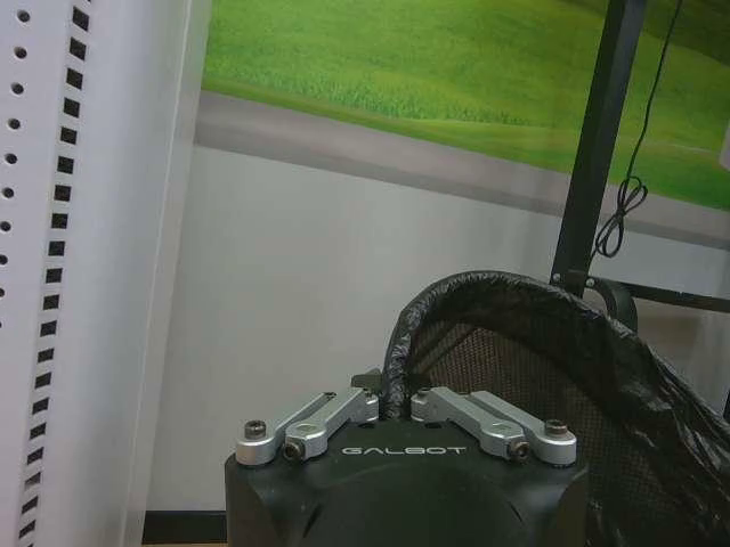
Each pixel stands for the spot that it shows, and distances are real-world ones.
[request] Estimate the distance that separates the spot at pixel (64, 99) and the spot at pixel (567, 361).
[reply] 32.3 centimeters
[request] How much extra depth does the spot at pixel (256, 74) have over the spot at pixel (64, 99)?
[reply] 49.8 centimeters
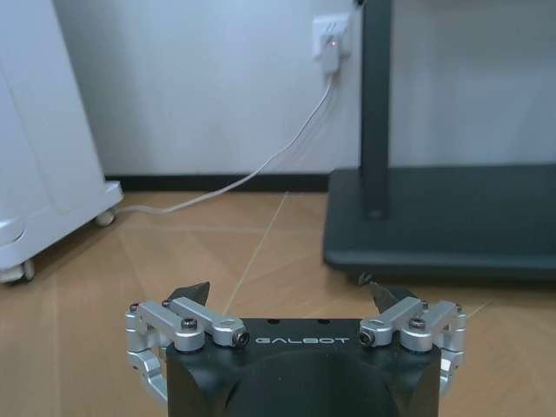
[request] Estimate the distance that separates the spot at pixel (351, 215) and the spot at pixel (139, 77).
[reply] 71.8 centimeters
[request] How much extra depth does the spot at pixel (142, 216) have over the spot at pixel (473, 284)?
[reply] 36.5 centimeters
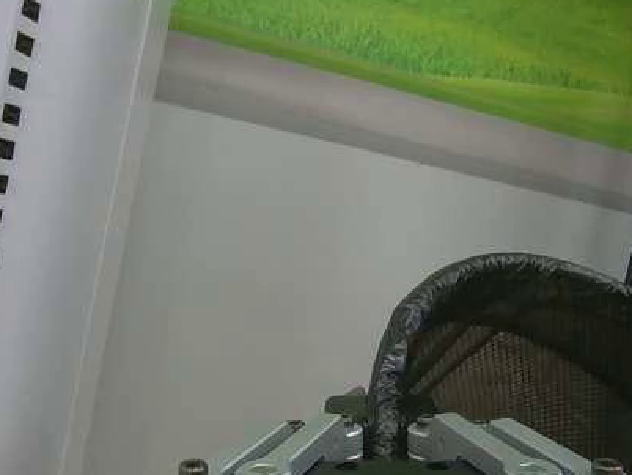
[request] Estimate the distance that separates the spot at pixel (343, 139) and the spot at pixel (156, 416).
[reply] 42.5 centimeters
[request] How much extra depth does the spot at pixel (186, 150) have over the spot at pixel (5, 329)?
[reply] 50.2 centimeters
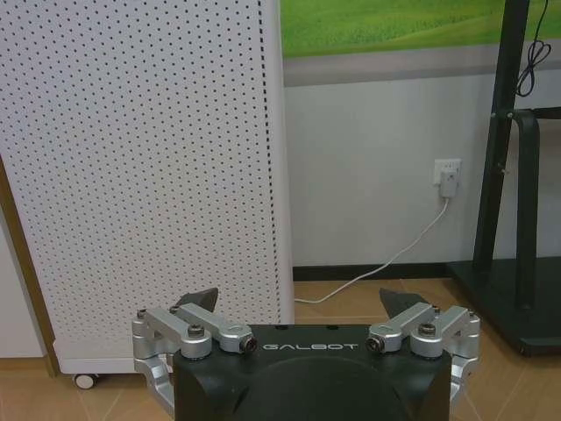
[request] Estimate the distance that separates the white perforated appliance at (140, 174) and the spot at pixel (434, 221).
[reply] 96.7 centimeters
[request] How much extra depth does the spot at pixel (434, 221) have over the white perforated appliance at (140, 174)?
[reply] 53.4 centimeters
